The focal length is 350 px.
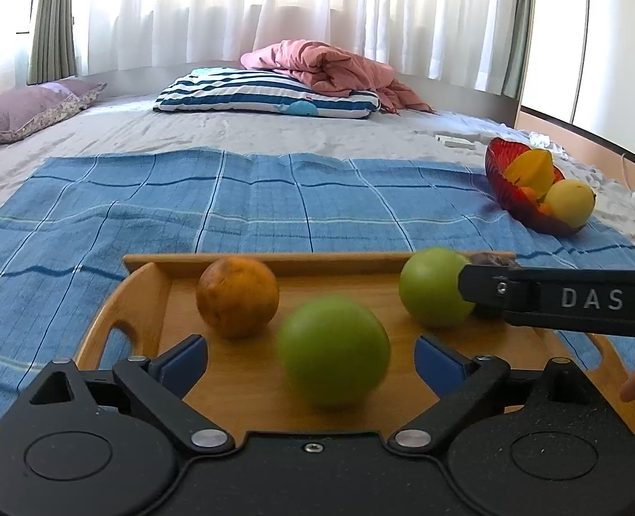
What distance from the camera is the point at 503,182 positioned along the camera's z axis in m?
0.465

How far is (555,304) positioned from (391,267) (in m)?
0.203

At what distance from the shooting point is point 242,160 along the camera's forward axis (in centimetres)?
49.7

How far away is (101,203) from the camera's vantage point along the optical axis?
1.129 ft

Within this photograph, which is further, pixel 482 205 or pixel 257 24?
pixel 257 24

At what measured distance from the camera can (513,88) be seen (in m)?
1.473

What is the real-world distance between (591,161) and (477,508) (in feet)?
4.962

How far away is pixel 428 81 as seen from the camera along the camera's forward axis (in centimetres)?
148.8

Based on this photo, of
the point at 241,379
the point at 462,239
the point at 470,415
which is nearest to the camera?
the point at 470,415

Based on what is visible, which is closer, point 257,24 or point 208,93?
point 208,93

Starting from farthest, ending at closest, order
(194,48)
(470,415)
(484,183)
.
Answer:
(194,48) → (484,183) → (470,415)

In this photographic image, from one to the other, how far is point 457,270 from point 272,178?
0.307 metres

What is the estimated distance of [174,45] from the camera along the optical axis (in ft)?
3.965

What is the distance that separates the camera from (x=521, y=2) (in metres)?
1.223

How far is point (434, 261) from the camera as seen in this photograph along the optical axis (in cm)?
22.9

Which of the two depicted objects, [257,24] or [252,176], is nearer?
[252,176]

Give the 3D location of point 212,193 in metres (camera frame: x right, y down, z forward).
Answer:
(-0.126, -0.077, 0.400)

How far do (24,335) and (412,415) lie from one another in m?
0.277

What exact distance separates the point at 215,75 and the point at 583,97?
4.716 feet

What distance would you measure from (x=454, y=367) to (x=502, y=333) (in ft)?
0.578

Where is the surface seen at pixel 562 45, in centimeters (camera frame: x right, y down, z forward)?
(109.2, -93.8, 103.0)

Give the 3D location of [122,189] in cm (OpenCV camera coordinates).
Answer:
(-25.0, -8.8, 39.1)

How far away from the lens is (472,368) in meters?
0.099
